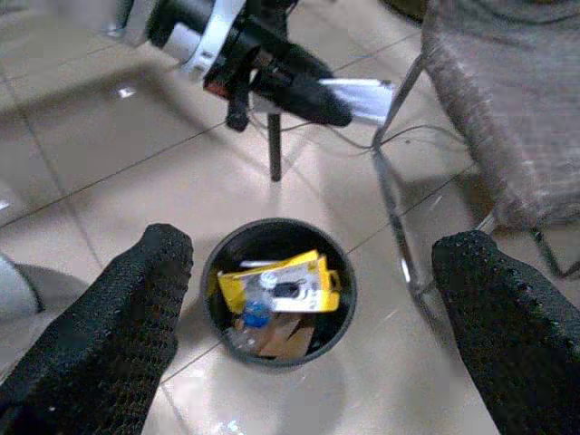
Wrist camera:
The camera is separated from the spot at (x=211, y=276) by 0.64 m.
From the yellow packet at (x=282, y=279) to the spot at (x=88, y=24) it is 0.53 m.
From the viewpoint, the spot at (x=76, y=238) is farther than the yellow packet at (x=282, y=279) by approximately 0.24 m.
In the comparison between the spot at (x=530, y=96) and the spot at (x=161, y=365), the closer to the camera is the spot at (x=161, y=365).
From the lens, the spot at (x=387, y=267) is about 0.91 m away.
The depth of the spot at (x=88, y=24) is 0.22 m.
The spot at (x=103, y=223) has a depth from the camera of 0.94 m.
